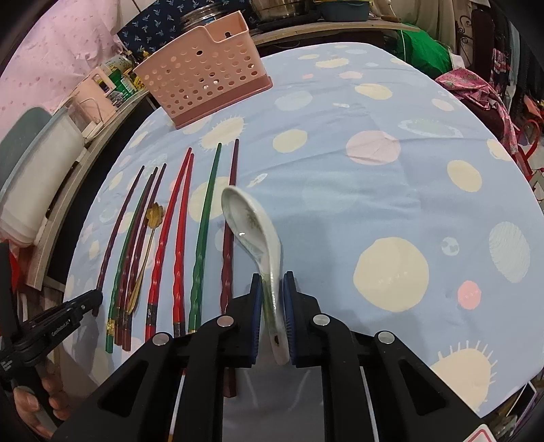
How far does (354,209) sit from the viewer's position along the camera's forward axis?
136 mm

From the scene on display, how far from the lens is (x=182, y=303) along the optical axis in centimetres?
14.2

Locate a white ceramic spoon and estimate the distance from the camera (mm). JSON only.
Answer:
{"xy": [252, 224], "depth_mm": 142}

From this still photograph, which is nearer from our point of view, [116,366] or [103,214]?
[116,366]

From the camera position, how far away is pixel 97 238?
248mm

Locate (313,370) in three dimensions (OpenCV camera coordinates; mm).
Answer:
(22, 79, 96)

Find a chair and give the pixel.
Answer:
[476,92]

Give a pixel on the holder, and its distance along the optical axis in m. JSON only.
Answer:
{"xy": [204, 82], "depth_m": 0.250}

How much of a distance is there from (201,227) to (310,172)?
10.0 cm

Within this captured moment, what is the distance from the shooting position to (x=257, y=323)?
7.9 cm

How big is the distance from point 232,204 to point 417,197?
5.30 inches

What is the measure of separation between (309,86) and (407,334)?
297mm

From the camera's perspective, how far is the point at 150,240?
193 millimetres

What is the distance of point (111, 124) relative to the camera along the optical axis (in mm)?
431

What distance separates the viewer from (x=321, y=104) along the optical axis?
20.7cm

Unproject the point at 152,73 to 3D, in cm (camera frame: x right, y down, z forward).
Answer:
(-18.7, -23.8, 21.7)

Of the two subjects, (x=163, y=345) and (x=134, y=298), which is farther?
(x=134, y=298)

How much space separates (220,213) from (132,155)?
34.2 cm

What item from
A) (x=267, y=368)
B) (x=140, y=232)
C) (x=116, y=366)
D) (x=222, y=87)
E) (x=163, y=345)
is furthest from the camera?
(x=222, y=87)

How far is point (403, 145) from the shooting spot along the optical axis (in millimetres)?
146
